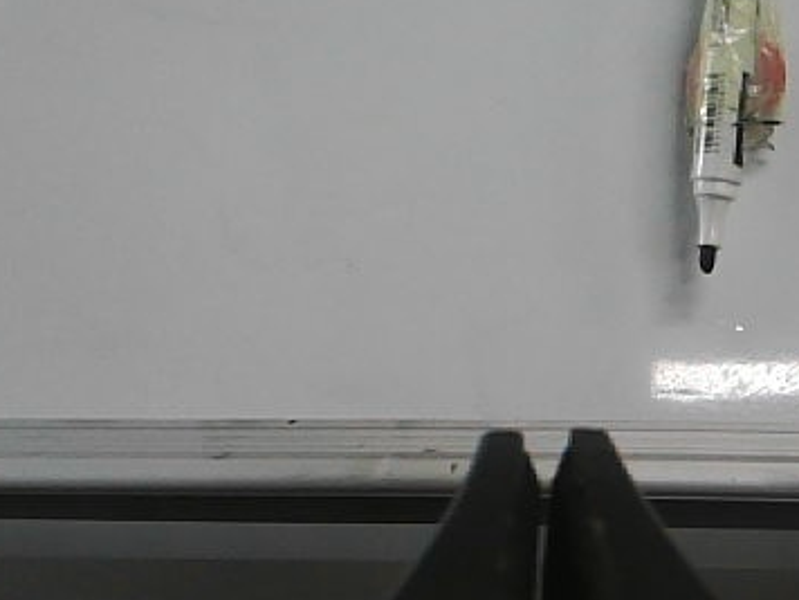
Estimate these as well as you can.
Does the marker seen at (726, 88) lie closer than 11 inches to the tips of the claw?
A) Yes
B) No
Answer: A
